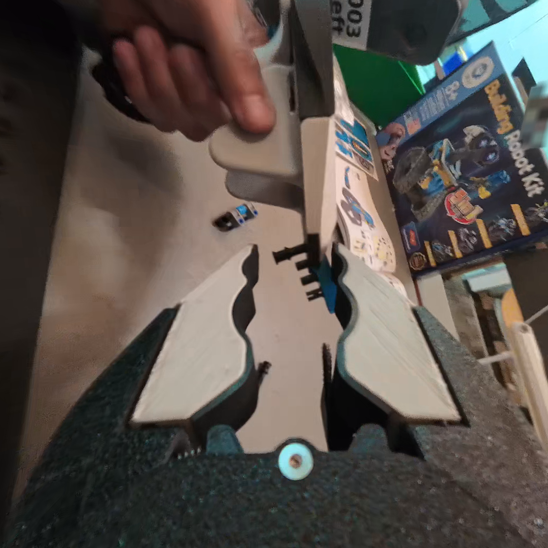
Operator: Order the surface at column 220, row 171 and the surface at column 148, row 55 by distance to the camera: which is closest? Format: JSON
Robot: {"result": "surface at column 148, row 55"}
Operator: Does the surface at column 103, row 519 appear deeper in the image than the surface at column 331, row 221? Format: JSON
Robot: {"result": false}
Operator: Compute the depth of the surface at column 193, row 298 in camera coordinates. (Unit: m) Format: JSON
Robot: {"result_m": 0.100}
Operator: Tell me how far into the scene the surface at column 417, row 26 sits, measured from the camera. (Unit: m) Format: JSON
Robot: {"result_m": 0.164}
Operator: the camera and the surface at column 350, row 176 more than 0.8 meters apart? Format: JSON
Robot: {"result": false}
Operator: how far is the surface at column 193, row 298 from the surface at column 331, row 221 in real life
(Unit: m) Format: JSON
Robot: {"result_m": 0.074}
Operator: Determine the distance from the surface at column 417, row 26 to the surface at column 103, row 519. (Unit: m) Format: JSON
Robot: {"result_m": 0.245}
